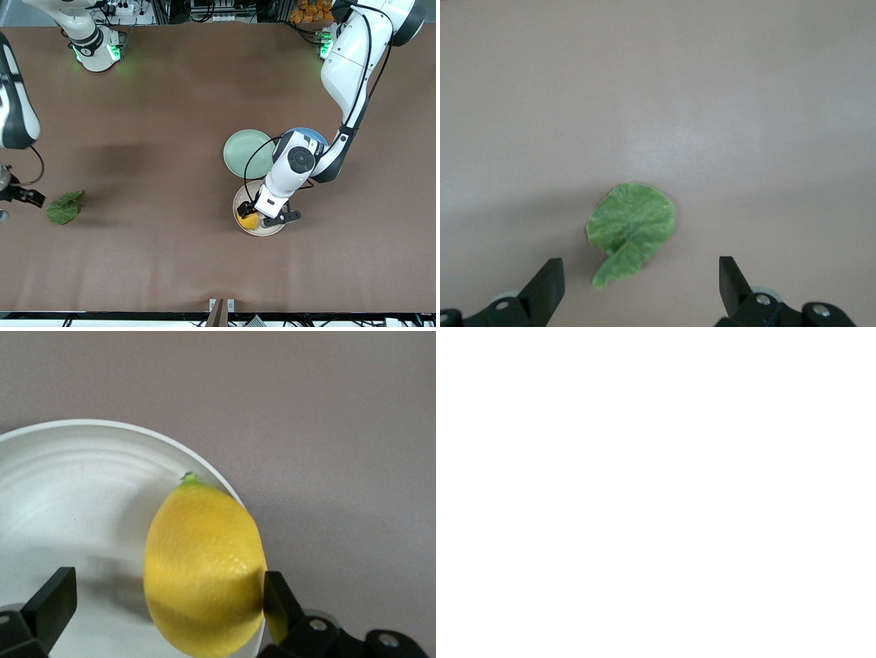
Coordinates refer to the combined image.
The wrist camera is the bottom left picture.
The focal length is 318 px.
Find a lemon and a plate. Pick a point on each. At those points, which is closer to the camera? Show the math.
Lemon: pixel (203, 569), depth ≈ 13.3 cm
Plate: pixel (23, 510), depth ≈ 16.1 cm
Comparison: 13.3 < 16.1
Closer: lemon
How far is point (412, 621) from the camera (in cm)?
24.7
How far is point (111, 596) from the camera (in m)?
0.17
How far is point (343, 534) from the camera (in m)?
0.23
